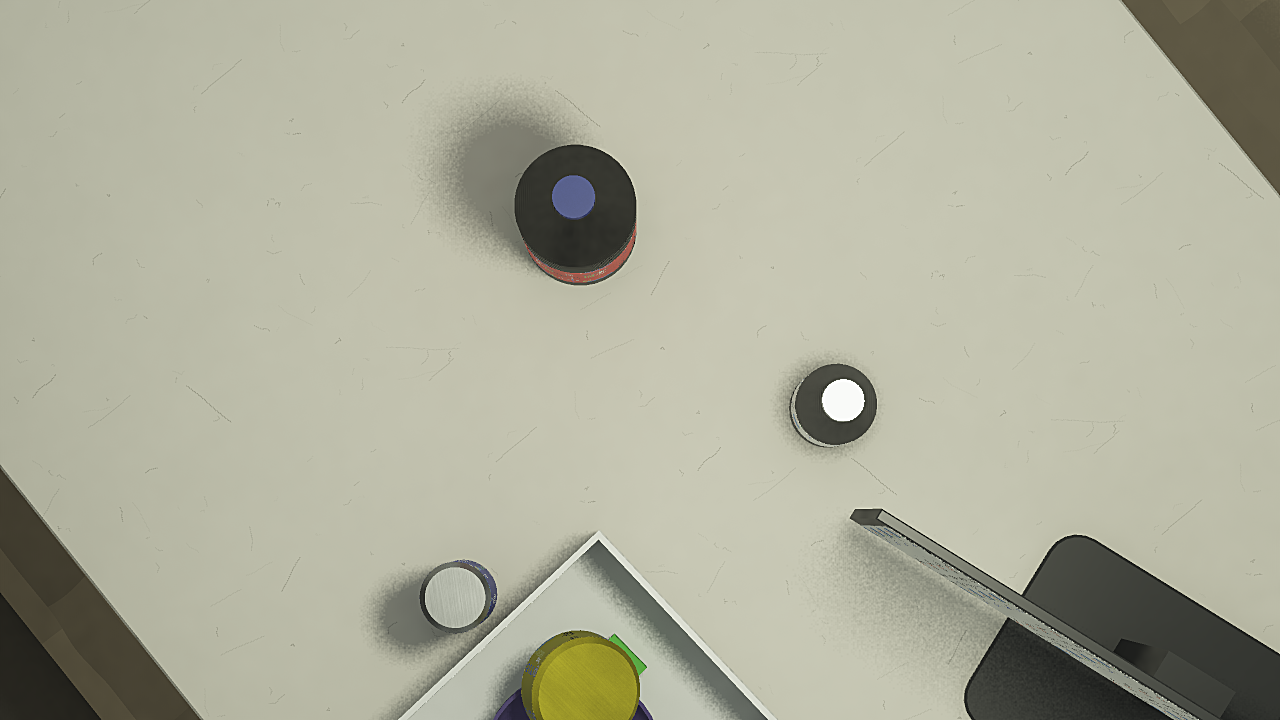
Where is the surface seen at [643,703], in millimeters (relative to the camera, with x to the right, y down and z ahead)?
(3, 266, 3001)

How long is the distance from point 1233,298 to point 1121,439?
0.140 m

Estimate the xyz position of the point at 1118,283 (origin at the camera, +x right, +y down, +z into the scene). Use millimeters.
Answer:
(372, -60, 3017)

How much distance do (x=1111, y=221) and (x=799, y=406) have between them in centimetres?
32.3

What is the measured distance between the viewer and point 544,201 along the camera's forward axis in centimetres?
274.3

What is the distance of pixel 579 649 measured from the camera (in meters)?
2.877

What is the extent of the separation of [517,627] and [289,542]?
189 millimetres

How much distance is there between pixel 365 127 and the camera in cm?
302.2

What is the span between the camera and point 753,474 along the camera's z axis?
3011 mm

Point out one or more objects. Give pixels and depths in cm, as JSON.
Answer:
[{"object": "bottle", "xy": [833, 406], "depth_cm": 278.2}]

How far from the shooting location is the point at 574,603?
3004 millimetres

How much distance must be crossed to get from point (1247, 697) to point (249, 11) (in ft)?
3.082

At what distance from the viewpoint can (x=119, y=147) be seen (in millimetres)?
3021

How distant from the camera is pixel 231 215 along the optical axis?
301.9 cm

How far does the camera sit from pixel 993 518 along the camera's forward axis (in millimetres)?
3010
